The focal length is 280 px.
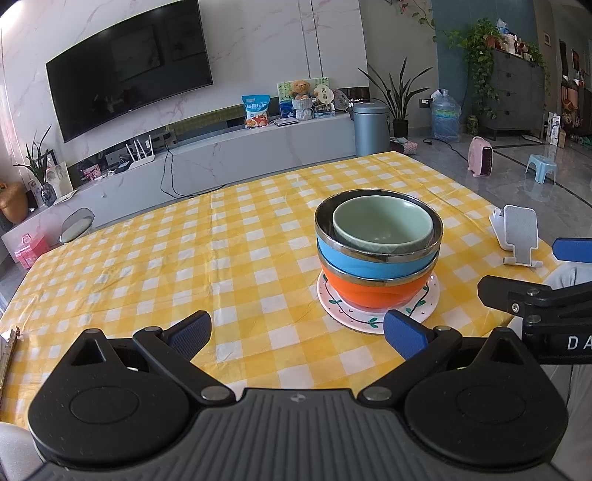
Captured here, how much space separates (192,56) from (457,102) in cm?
244.4

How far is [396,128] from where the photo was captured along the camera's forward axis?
6.445ft

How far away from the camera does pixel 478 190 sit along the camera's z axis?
135.6 cm

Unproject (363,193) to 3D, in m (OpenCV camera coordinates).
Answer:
(0.077, -0.062, 0.306)

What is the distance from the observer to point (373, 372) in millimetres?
249

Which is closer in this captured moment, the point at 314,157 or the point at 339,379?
the point at 339,379

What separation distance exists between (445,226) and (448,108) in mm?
2216

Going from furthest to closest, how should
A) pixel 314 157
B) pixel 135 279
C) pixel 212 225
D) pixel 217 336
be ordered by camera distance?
pixel 314 157, pixel 212 225, pixel 135 279, pixel 217 336

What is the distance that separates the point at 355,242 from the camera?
0.773 feet

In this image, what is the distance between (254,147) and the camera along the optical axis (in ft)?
5.781

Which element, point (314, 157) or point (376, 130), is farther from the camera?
point (314, 157)

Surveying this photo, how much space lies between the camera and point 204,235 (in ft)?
1.673

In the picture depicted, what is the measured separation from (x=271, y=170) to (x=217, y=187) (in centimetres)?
39.4

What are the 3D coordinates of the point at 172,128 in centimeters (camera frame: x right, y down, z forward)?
(-92.3, -87.9, 176.5)

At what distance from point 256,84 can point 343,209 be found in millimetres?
1885

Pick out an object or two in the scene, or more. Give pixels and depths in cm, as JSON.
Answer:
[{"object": "yellow checked cloth", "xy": [236, 255], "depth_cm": 44.4}]

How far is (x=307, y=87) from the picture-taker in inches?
70.69

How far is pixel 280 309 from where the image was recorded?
337mm
